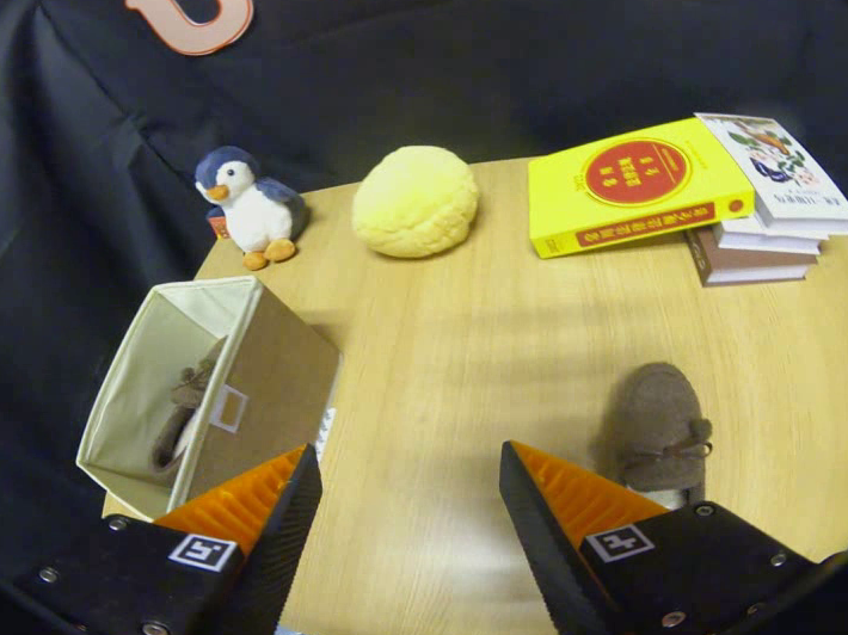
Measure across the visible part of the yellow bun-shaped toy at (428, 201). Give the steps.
Real size ≈ 15.3 cm
Edges: (352, 201), (477, 201)
Size in pixels = 477 - 352 = 125 px
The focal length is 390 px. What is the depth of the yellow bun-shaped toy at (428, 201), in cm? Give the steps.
Distance = focal length * real size / size in pixels = 390 * 15.3 / 125 = 47.7 cm
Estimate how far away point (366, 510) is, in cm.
33.6
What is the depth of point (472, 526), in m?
0.29
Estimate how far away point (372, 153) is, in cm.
72.7
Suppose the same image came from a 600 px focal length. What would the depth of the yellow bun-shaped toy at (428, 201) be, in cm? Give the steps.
Distance = focal length * real size / size in pixels = 600 * 15.3 / 125 = 73.4 cm
